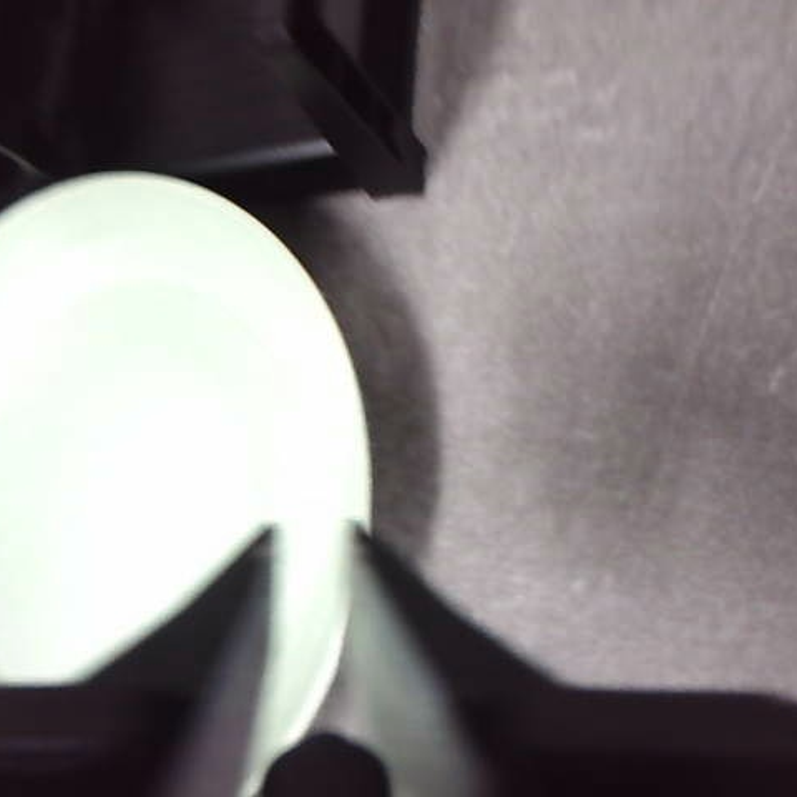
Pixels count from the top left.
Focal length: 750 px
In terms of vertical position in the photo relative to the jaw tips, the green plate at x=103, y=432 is further up.
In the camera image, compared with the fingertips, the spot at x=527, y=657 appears lower.
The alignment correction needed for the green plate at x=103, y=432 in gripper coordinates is 2.7 inches left and 1.0 inches down.
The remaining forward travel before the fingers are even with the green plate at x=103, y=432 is 4.6 inches.
